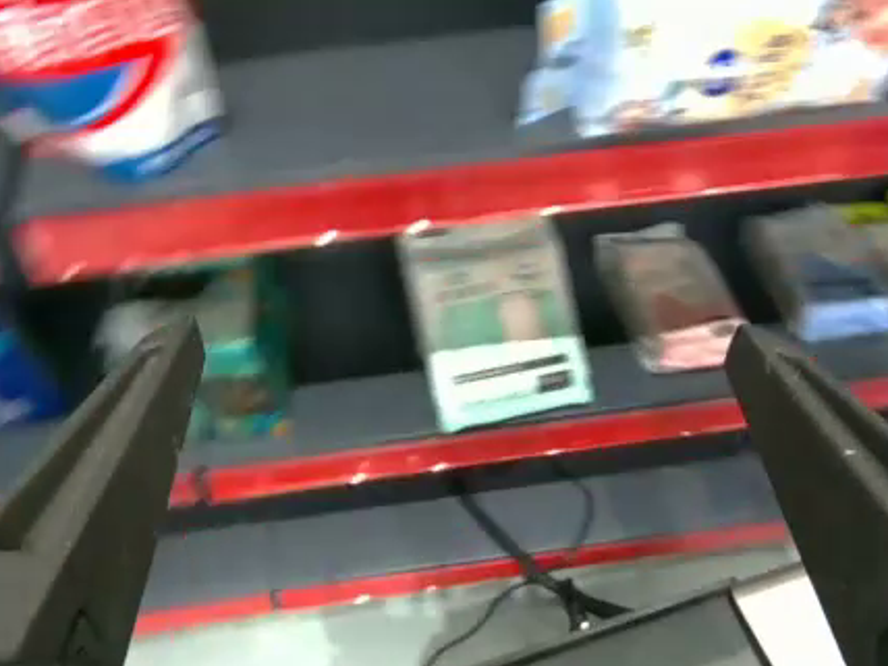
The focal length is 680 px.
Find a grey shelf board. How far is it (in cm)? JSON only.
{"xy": [399, 106], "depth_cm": 46.8}
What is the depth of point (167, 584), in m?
1.093
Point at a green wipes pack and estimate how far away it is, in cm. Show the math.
Location: (486, 270)
Edges: (417, 335), (571, 301)
Apparent size = √((571 − 417)² + (335 − 301)²) = 158 px
True size ≈ 18.1 cm
Depth = focal length × true size / apparent size = 680 × 18.1 / 158 = 77.9 cm
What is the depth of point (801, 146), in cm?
44.8
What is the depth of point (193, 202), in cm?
43.5
